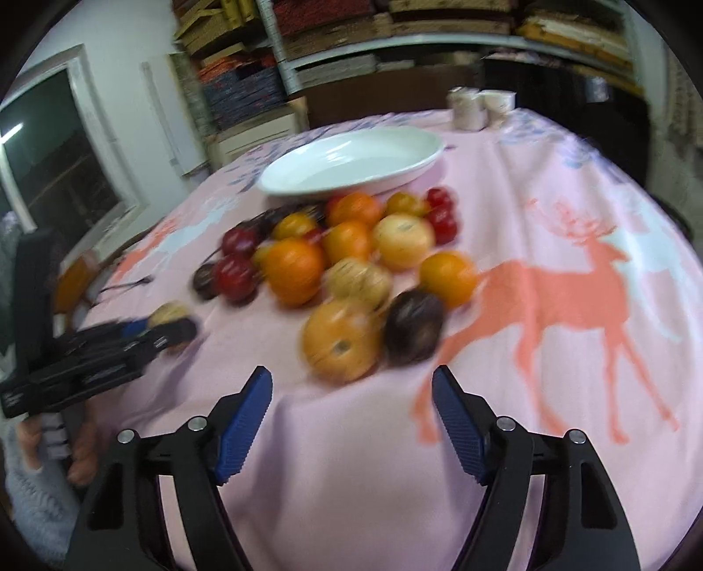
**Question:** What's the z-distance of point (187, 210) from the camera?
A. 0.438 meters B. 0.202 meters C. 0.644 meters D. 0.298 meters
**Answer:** A

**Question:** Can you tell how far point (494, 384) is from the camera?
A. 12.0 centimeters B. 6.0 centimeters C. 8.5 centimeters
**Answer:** A

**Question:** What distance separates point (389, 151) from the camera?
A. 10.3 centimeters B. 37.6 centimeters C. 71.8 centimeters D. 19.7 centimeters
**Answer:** B

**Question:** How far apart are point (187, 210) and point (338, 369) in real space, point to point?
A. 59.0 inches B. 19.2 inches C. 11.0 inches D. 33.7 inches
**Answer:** B

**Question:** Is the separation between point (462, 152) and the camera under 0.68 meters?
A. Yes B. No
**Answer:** A

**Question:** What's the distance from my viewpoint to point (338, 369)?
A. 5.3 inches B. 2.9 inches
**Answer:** A

